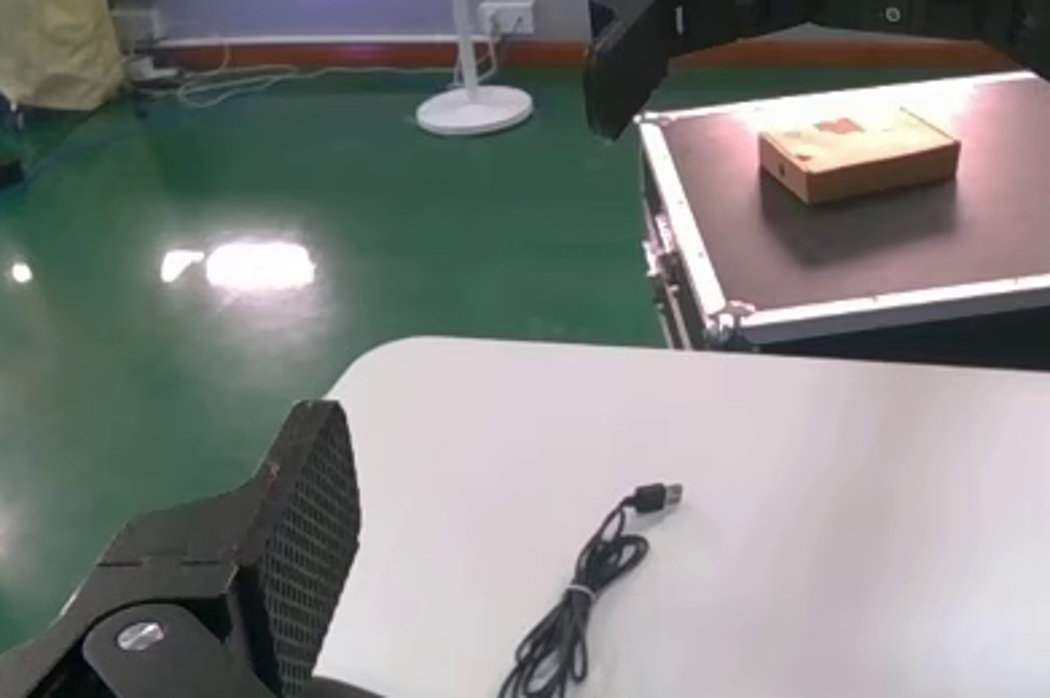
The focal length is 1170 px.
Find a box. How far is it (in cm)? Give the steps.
Position in the image: (857, 157)
Endpoints: (766, 172), (953, 138)
Apparent size = √((953 - 766)² + (172 - 138)²) = 190 px
Physical size ≈ 27.4 cm
Depth = focal length · physical size / apparent size = 1170 · 27.4 / 190 = 168.7 cm
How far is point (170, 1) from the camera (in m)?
3.785
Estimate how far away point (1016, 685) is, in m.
0.583
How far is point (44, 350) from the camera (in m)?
2.408
